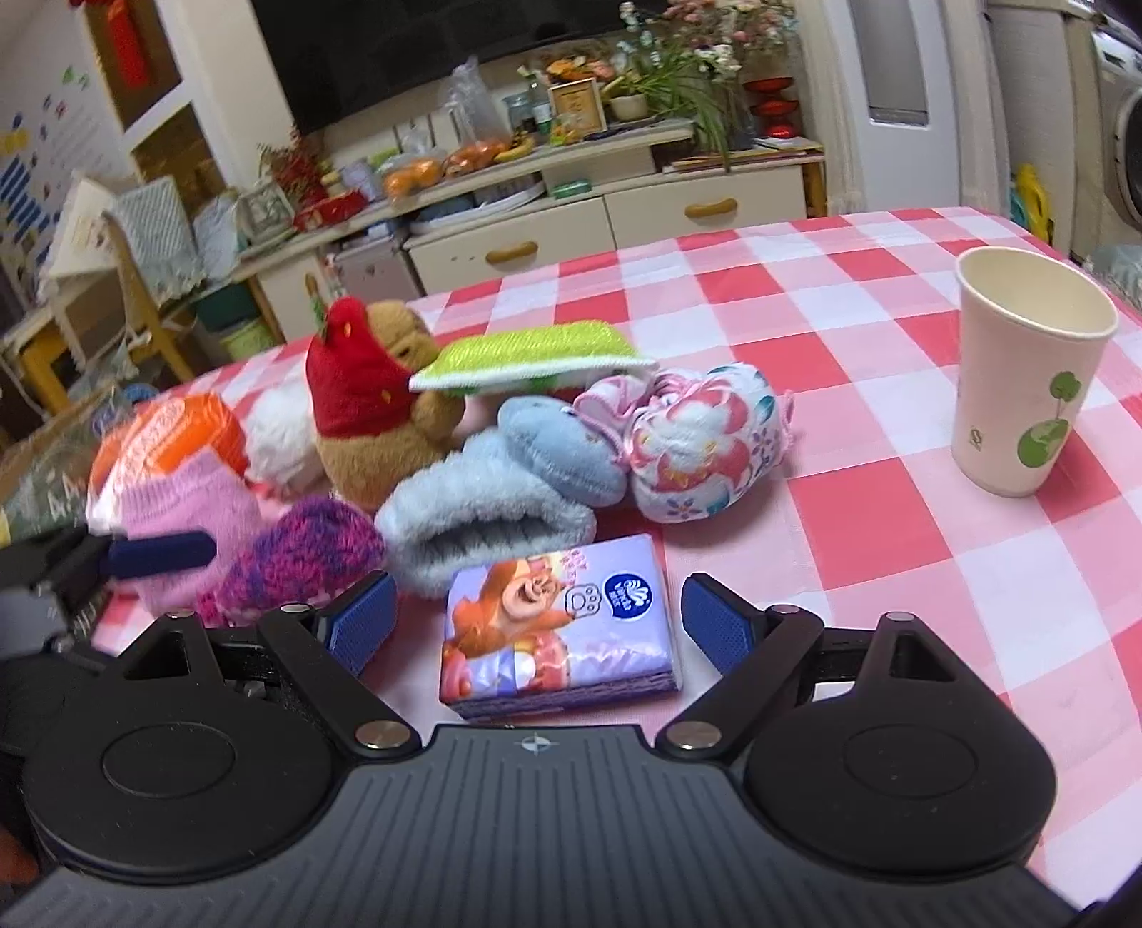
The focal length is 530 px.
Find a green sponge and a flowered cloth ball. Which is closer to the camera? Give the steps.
Green sponge: pixel (528, 356), depth: about 19.2 cm
Flowered cloth ball: pixel (704, 449), depth: about 15.4 cm
Depths: 15.4 < 19.2
Closer: flowered cloth ball
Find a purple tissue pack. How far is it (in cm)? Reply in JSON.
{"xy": [561, 629], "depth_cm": 14.0}
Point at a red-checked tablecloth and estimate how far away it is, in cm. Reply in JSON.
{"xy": [891, 321], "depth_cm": 23.8}
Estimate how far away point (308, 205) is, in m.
1.336
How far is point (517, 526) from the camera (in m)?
0.182
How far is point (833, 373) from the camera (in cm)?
22.2
